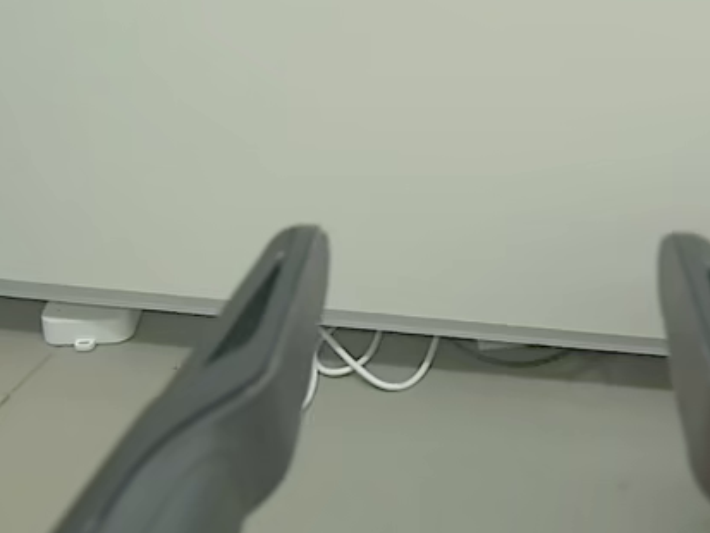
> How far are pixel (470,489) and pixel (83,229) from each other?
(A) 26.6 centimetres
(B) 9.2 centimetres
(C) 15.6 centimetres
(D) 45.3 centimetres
D
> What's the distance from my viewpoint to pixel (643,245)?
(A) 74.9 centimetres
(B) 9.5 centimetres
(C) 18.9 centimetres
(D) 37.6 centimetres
A
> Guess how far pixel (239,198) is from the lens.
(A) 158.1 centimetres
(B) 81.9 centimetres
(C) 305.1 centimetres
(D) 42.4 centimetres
B
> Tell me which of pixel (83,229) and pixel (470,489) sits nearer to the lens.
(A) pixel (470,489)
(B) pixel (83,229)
A
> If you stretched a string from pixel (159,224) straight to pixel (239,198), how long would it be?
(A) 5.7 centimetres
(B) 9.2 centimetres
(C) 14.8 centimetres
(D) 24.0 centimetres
B
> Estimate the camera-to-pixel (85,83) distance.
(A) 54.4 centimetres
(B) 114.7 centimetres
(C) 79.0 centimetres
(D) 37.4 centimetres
C
